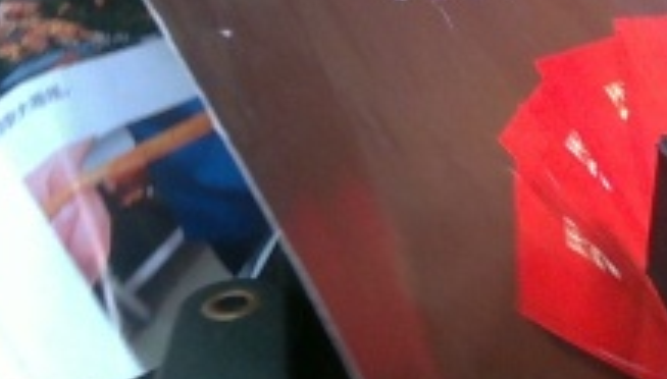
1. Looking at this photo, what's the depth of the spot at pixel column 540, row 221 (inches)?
About 4.2 in.
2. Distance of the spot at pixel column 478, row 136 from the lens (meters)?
0.114 m.
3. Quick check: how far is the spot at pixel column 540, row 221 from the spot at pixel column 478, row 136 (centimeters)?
Looks like 1.9 cm.
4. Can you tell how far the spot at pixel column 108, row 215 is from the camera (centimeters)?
The camera is 12.2 cm from the spot at pixel column 108, row 215.
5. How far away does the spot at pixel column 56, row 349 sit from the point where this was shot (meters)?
Approximately 0.114 m.
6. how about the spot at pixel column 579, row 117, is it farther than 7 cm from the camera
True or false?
True.
